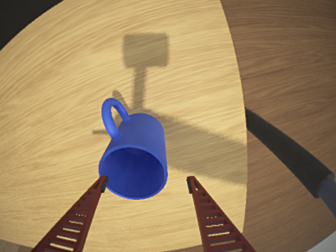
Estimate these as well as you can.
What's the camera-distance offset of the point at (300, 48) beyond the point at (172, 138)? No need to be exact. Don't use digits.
fifty-one centimetres
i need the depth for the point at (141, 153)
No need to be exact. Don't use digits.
twenty-four centimetres
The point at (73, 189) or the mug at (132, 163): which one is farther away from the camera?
the point at (73, 189)
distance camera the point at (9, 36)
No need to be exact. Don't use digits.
forty-six centimetres
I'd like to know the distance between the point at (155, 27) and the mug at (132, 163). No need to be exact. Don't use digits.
eighteen centimetres
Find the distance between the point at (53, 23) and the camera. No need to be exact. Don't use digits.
sixteen centimetres
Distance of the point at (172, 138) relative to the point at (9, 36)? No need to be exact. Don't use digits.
ninety-two centimetres
